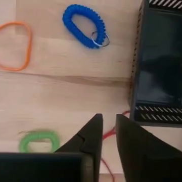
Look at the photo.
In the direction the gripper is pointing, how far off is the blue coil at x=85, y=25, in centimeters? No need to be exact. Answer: 13 cm
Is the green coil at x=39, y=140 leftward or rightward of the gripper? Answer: left
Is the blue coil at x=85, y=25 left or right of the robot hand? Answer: left
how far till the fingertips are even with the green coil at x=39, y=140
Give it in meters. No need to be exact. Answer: 0.09 m
